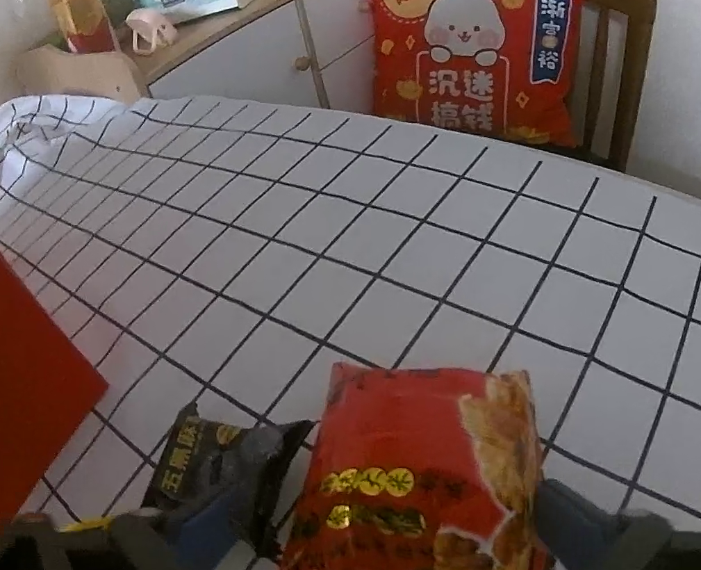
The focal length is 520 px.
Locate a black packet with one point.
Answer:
[224,468]

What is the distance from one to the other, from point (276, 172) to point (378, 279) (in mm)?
137

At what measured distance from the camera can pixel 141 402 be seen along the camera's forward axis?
244 millimetres

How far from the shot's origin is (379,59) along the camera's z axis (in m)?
0.84

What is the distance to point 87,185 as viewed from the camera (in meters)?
0.43

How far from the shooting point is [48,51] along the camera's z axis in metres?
0.56

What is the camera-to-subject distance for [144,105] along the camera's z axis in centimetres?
51.5

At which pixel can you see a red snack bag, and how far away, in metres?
(404,489), 0.126 metres

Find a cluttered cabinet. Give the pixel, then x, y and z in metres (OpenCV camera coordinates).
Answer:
(248, 48), at (-0.142, -0.324, 0.643)

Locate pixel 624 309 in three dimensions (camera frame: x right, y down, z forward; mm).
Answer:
(130, 8, 222)

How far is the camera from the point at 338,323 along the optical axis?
252 millimetres

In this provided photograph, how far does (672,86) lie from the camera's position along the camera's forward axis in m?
0.72

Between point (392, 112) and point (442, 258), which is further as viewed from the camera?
point (392, 112)

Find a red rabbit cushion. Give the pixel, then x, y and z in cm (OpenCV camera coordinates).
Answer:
[474, 37], at (18.2, -39.4, 73.2)

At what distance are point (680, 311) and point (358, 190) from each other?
200 mm

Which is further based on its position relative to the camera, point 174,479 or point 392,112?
point 392,112

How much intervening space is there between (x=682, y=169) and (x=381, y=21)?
601 mm

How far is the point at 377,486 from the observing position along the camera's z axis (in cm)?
12.9

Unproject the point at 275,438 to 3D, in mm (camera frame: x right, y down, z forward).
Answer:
(-29, 57, 186)

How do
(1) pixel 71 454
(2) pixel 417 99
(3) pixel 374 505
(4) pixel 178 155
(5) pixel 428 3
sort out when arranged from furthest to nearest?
(2) pixel 417 99, (5) pixel 428 3, (4) pixel 178 155, (1) pixel 71 454, (3) pixel 374 505

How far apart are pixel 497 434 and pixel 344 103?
808 mm
